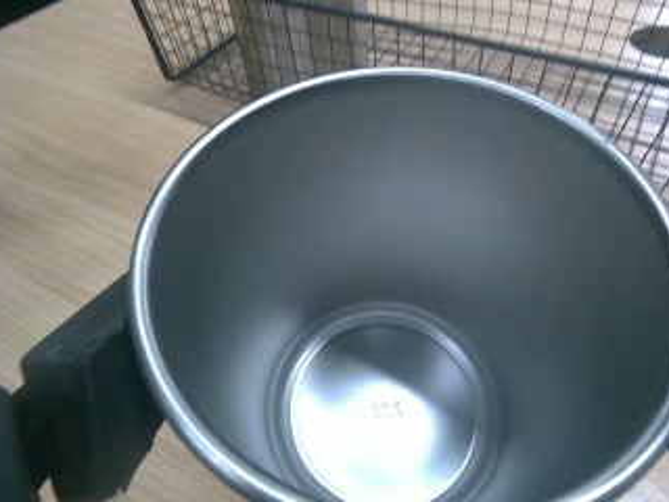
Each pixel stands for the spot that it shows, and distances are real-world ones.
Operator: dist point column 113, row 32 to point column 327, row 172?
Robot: 16.8 inches
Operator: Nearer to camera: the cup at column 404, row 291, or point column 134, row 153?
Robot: the cup at column 404, row 291
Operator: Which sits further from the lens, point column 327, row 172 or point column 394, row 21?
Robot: point column 394, row 21
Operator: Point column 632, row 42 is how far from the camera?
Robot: 12.6 inches
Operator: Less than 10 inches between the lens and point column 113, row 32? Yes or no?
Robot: no
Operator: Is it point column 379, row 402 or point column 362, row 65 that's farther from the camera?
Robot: point column 362, row 65
